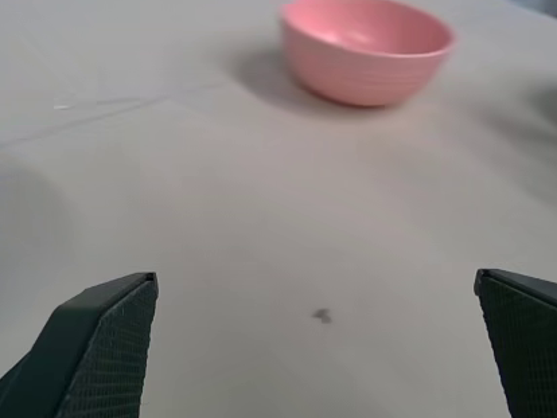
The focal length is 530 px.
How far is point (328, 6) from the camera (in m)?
0.429
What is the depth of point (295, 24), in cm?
37.7
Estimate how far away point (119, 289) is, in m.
0.089
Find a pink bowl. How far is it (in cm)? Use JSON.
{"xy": [354, 69], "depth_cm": 36.7}
